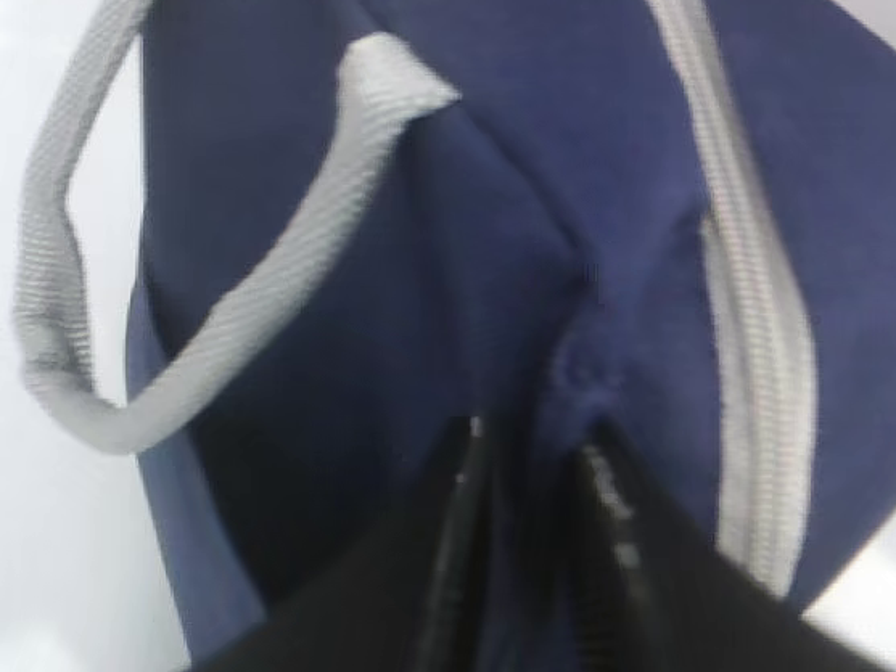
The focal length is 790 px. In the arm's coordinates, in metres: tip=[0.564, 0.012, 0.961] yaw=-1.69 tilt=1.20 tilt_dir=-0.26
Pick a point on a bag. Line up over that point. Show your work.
Bag: pixel (549, 171)
Going straight down, the gripper lands at: (532, 495)
Gap right in the image ≈ -0.013 m, after correcting for the viewing angle (in raw pixels, the point is right of the landing spot)
Gap up in the image ≈ 0.023 m
Image right, in the arm's axes = (cos(yaw), sin(yaw)) = (cos(-1.69), sin(-1.69)) = (-0.119, -0.993)
Image up, in the arm's axes = (-sin(yaw), cos(yaw)) = (0.993, -0.119)
Move = gap right · image right + gap up · image up = -0.013 · (-0.119, -0.993) + 0.023 · (0.993, -0.119) = (0.024, 0.010) m
New position = tip + move = (0.564, 0.012) + (0.024, 0.010) = (0.588, 0.022) m
Distance to move = √(0.024² + 0.010²) = 0.026 m
Lined up before the move (within 0.02 m)? 0.026 ≥ 0.02, so no
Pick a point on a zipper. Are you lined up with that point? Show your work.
Zipper: pixel (774, 463)
Going straight down, the gripper lands at: (532, 495)
Gap right in the image ≈ 0.029 m
Gap up in the image ≈ -0.001 m
Image right, in the arm's axes = (cos(yaw), sin(yaw)) = (cos(-1.69), sin(-1.69)) = (-0.119, -0.993)
Image up, in the arm's axes = (-sin(yaw), cos(yaw)) = (0.993, -0.119)
Move = gap right · image right + gap up · image up = 0.029 · (-0.119, -0.993) + (-0.001) · (0.993, -0.119) = (-0.004, -0.029) m
New position = tip + move = (0.564, 0.012) + (-0.004, -0.029) = (0.560, -0.017) m
Distance to move = √((-0.004)² + (-0.029)²) = 0.029 m
Lined up (within 0.02 m)? 0.029 ≥ 0.02, so no
